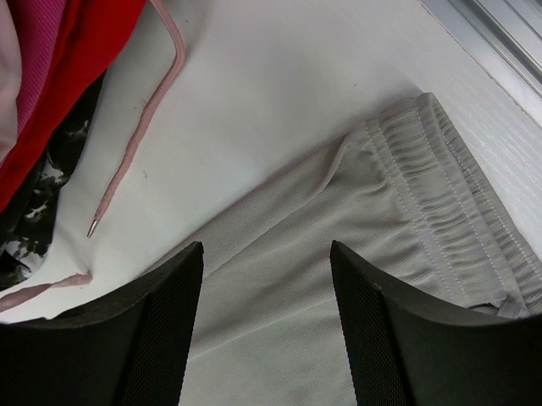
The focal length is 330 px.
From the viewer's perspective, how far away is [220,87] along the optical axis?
19.6 centimetres

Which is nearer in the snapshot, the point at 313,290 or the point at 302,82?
the point at 302,82

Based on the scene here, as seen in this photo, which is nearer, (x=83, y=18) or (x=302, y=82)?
(x=83, y=18)

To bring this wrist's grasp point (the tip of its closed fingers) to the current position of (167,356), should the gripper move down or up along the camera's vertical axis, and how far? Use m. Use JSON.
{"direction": "down", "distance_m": 0.024}

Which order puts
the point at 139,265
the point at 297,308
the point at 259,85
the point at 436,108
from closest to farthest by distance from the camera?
the point at 436,108
the point at 259,85
the point at 297,308
the point at 139,265

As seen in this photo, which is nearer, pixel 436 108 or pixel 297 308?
pixel 436 108

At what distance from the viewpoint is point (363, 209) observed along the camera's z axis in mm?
190

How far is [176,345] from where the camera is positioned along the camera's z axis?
0.346 ft

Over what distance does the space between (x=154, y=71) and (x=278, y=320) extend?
178 millimetres

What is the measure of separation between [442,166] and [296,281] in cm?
10.8

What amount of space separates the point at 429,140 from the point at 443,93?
1.22 inches

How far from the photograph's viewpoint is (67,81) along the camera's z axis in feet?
0.499

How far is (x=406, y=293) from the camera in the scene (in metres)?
0.088

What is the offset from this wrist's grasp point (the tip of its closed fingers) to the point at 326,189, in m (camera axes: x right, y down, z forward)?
(0.035, -0.029, 0.045)

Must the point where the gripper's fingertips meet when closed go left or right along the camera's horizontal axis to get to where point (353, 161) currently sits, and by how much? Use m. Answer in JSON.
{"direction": "right", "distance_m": 0.049}

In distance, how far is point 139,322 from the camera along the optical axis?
76mm

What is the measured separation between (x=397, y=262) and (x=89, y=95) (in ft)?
0.682

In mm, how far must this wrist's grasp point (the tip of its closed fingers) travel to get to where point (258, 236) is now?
61

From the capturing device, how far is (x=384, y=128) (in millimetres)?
172

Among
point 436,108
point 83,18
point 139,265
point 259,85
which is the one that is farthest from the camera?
point 139,265

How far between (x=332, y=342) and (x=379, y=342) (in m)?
0.141

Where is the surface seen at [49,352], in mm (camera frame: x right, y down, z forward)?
(-32, 22, 47)

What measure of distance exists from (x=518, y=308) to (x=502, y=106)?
0.109m

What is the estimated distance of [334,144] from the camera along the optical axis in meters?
0.189

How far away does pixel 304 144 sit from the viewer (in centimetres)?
19.4

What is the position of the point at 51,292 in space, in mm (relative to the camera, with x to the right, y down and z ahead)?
(-173, 70, 260)

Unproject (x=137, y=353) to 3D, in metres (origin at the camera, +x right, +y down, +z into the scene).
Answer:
(-0.030, 0.034, 0.075)
